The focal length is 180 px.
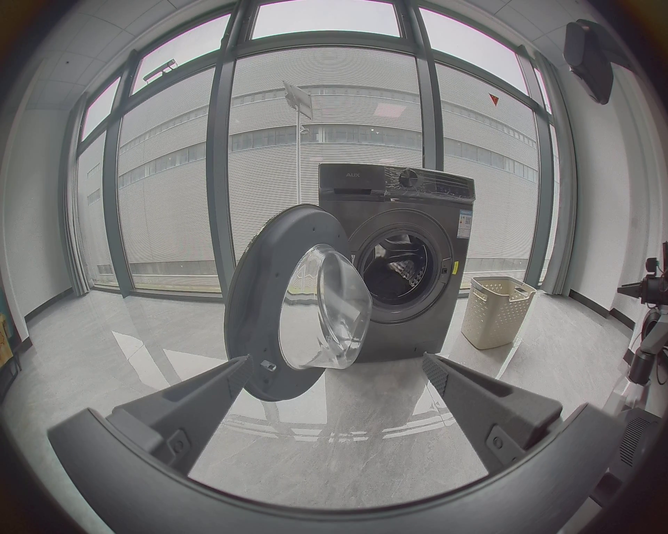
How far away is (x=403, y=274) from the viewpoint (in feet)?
2.364

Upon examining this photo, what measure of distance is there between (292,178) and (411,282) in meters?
0.999

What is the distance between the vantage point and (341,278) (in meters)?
0.410

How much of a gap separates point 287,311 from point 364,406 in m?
0.570

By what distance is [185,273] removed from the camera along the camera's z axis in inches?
52.78

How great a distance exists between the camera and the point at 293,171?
44.43 inches

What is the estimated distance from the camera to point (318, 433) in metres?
0.477

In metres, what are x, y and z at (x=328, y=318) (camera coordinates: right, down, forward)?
(-0.008, 0.089, 0.309)

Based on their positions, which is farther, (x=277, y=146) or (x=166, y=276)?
(x=166, y=276)

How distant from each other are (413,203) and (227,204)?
1.213 metres

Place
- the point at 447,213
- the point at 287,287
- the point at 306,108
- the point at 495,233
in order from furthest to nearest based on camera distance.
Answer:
1. the point at 495,233
2. the point at 306,108
3. the point at 447,213
4. the point at 287,287

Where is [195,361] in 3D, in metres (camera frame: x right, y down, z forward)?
(-0.718, 0.490, 0.728)

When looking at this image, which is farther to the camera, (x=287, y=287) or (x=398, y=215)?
(x=398, y=215)

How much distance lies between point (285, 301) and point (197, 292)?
1582mm

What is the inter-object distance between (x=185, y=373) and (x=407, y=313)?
1072 mm

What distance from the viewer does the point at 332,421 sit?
0.520 m

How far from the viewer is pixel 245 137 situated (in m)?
1.029

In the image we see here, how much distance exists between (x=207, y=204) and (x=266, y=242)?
1310mm

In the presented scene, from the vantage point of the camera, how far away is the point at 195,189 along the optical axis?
110.4cm

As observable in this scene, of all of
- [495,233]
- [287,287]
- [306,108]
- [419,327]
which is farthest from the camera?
[495,233]

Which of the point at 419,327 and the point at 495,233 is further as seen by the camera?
the point at 495,233

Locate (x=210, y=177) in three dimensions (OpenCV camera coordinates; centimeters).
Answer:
(-80.7, -59.1, 96.8)

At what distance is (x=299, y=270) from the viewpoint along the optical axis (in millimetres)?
316
